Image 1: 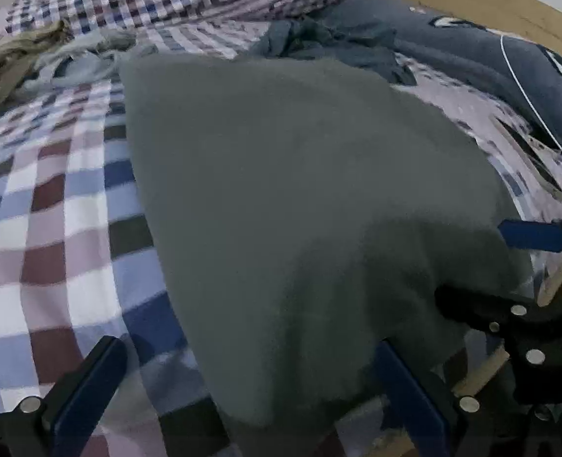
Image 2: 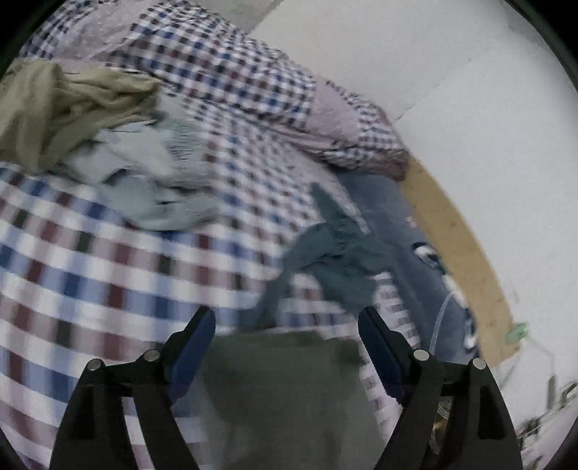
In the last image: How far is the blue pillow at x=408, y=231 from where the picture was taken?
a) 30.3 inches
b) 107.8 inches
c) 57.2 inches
a
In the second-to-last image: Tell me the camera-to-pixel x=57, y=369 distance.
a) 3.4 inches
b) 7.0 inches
a
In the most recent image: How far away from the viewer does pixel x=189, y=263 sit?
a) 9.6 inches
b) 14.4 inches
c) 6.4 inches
a
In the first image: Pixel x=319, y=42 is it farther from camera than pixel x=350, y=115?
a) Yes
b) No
a
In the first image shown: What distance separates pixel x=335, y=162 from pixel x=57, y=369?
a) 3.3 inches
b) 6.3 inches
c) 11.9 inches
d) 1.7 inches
b
